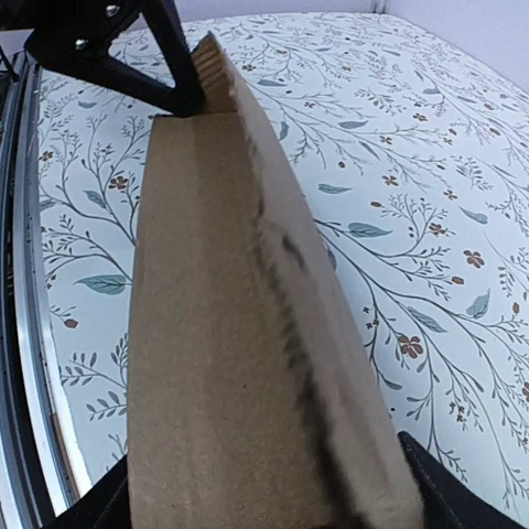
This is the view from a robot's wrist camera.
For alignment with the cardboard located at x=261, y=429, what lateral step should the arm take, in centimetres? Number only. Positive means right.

-0.3

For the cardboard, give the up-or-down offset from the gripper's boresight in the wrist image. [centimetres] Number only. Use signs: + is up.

2.7

